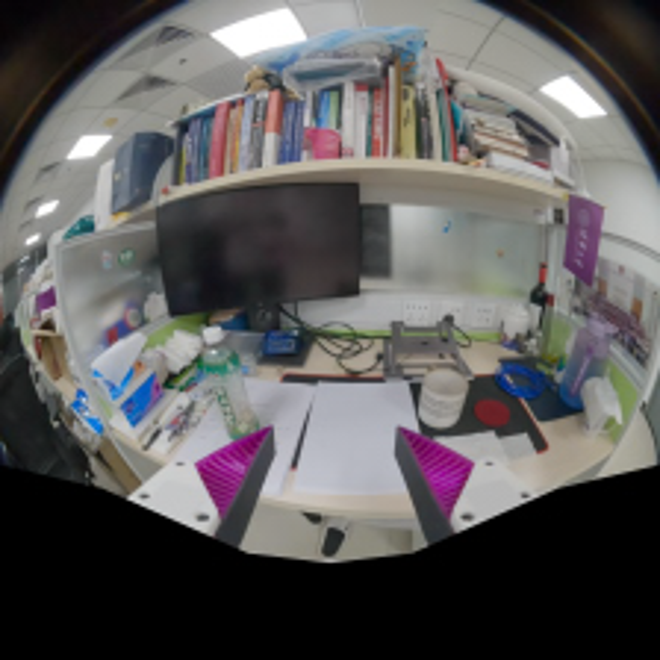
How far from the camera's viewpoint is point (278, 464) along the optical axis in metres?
0.37

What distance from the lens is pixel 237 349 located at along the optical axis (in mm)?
669

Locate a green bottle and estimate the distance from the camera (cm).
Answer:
(546, 319), 56.5 cm

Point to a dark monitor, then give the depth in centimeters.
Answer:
[260, 248], 62.6 centimeters

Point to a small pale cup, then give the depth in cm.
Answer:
(443, 396), 39.3 cm

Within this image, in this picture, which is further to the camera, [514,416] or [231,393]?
[514,416]

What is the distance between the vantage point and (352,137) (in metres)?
0.43

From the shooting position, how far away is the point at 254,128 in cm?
46.1

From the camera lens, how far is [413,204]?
65.2 cm

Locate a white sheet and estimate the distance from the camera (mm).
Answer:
(349, 437), 426 mm

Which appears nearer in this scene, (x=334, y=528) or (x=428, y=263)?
(x=428, y=263)

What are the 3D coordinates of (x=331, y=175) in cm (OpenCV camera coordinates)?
(0.1, -34.1, 50.1)

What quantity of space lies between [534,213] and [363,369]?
2.467 ft

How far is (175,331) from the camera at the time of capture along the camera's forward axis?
2.083 feet

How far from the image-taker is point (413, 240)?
2.307 feet

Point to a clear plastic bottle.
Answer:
(213, 384)

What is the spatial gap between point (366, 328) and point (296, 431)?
44.5cm

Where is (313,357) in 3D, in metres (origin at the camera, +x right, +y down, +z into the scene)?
(-0.048, 0.081, 0.721)

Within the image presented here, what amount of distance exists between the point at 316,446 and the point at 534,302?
75.6cm

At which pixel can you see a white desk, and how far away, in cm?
(352, 502), 30.9 cm

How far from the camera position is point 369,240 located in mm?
724

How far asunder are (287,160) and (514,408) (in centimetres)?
77.7

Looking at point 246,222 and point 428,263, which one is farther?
point 428,263
